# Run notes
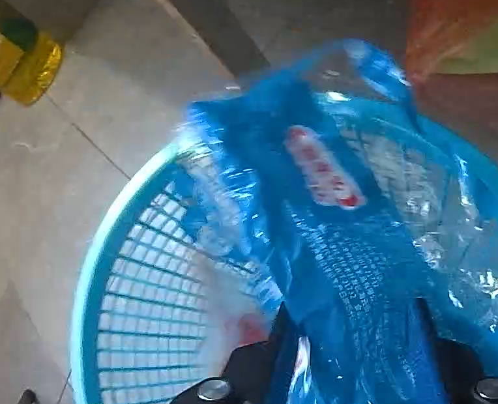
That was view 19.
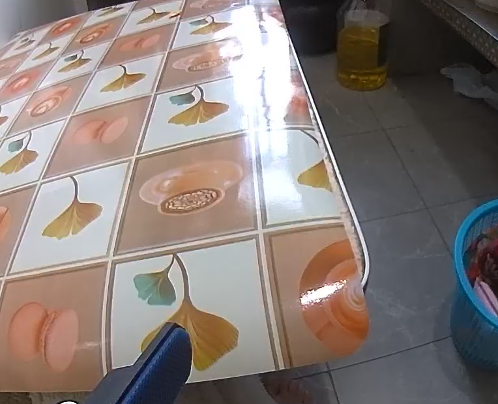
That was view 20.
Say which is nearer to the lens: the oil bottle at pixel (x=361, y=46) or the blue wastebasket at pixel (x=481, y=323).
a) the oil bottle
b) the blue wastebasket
b
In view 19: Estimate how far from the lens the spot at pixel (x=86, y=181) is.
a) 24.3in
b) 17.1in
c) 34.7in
a
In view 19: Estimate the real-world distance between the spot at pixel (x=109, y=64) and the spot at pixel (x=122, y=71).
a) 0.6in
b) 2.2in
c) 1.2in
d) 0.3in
b
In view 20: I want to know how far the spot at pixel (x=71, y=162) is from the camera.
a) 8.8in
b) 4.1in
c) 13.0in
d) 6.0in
c
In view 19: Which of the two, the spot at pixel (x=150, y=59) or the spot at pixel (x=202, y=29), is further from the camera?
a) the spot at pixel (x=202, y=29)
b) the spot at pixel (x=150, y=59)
b
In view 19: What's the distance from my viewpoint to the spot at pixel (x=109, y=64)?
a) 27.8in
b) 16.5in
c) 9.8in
a
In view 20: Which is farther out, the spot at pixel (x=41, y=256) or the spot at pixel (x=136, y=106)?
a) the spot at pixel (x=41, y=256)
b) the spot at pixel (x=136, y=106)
b
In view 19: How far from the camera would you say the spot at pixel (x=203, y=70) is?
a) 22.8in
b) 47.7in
a
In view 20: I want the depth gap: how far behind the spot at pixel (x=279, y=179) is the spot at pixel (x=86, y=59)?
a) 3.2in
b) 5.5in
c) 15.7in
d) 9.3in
d
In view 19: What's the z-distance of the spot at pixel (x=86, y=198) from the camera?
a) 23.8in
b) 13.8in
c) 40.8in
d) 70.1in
a
